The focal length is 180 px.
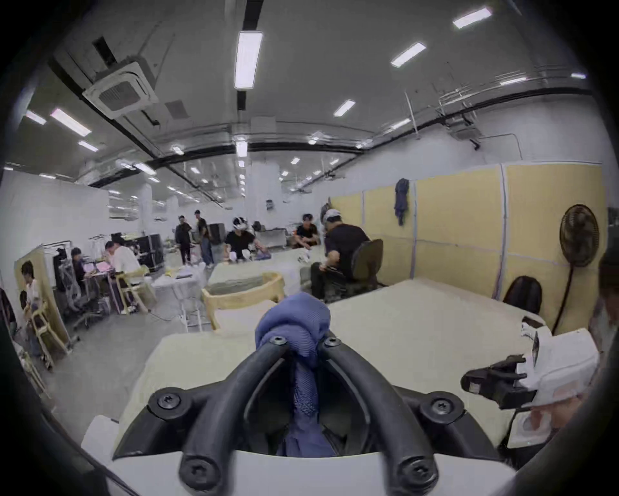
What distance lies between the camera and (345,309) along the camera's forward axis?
1.078 meters

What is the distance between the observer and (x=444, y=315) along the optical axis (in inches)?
31.22

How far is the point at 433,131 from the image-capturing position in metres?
4.684

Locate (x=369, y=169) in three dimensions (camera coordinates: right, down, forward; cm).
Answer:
(313.5, -415.3, 874.1)

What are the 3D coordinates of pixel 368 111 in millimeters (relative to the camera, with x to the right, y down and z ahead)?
(2429, -5626, 5928)

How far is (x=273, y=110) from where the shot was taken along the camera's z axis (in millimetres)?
5475

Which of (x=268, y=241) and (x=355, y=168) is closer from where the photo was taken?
(x=268, y=241)

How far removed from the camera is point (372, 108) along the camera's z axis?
18.489ft

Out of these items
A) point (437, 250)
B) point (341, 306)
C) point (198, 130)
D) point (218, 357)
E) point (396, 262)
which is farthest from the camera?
point (198, 130)

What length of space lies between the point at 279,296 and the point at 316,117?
301.61 inches

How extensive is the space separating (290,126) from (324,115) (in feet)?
4.936

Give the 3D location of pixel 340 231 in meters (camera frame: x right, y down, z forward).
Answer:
(0.294, -0.171, 1.732)

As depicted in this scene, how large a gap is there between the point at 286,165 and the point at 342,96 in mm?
4121

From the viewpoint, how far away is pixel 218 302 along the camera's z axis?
2.915ft

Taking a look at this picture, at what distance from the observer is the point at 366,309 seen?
104.5 centimetres

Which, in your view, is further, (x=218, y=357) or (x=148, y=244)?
(x=148, y=244)

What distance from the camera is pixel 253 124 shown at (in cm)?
569.9

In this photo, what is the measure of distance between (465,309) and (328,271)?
4.067ft

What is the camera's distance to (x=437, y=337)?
2.147 feet

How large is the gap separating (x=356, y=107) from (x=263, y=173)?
4.474m

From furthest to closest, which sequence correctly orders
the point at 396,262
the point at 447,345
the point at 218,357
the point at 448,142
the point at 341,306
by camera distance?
1. the point at 448,142
2. the point at 396,262
3. the point at 341,306
4. the point at 218,357
5. the point at 447,345

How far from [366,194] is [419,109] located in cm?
531.4

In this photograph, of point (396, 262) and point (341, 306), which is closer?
point (341, 306)
